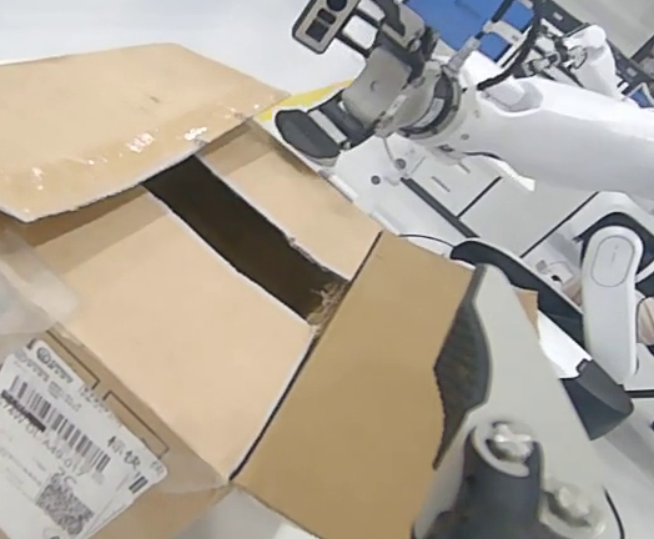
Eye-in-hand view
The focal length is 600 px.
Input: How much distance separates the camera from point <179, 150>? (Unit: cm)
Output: about 31.4 cm
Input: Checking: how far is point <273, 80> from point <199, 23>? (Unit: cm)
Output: about 52.4 cm
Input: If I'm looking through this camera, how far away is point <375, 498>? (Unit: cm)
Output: about 24.2 cm
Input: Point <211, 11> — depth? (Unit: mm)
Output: about 3436 mm
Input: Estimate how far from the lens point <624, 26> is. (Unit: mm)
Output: about 6337 mm
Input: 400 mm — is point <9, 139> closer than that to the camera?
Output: yes
